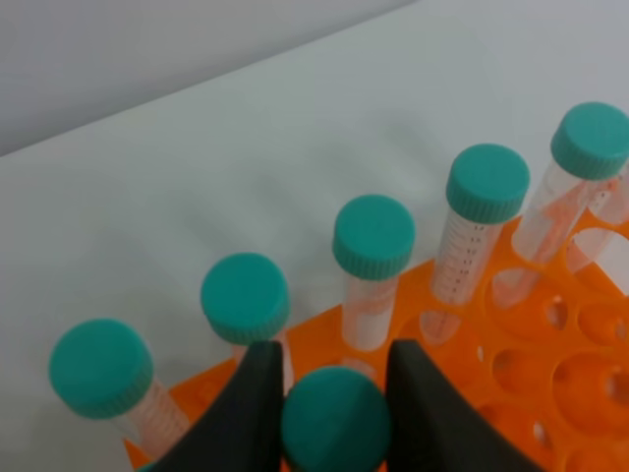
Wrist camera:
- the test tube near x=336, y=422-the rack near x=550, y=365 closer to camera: test tube
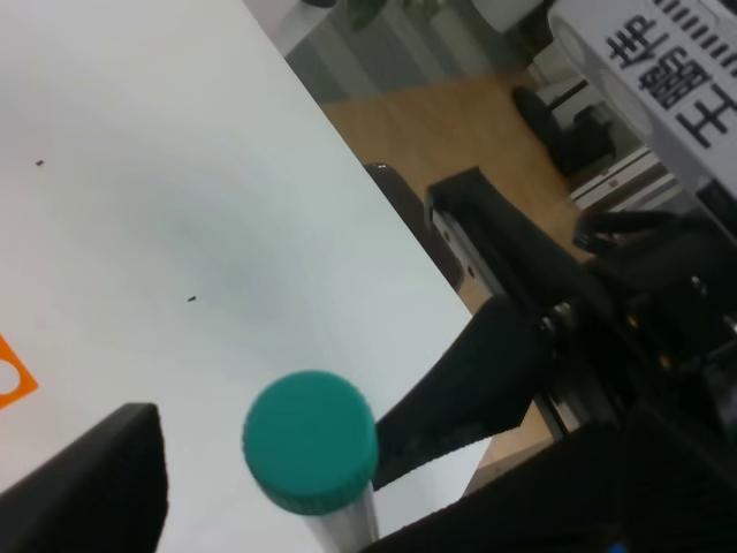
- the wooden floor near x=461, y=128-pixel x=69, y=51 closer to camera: pixel x=69, y=51
